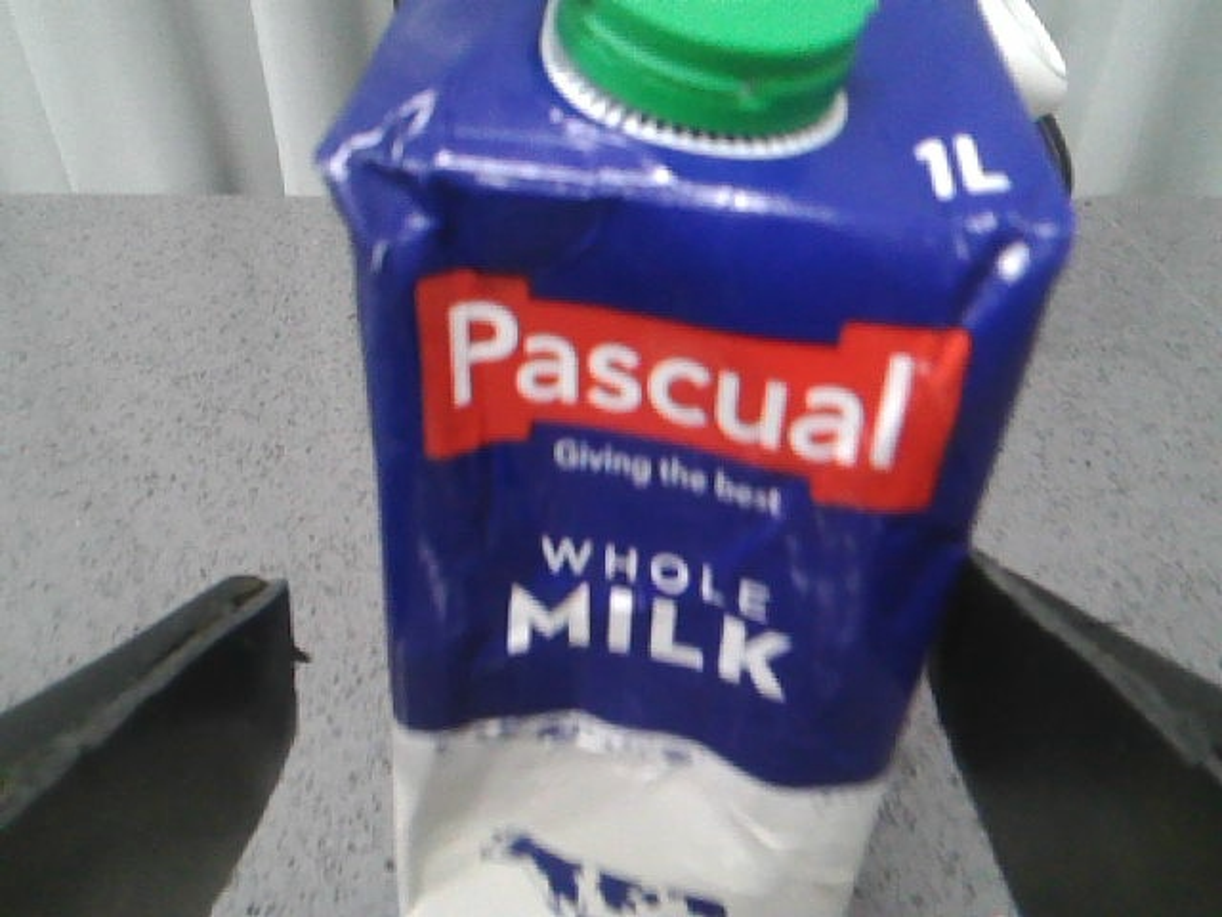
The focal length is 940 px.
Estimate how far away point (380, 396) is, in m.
0.10
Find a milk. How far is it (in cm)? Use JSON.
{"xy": [697, 480], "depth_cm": 10.3}
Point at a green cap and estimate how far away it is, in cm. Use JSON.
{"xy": [705, 46], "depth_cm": 8.4}
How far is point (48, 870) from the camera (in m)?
0.06
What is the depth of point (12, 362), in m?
0.40
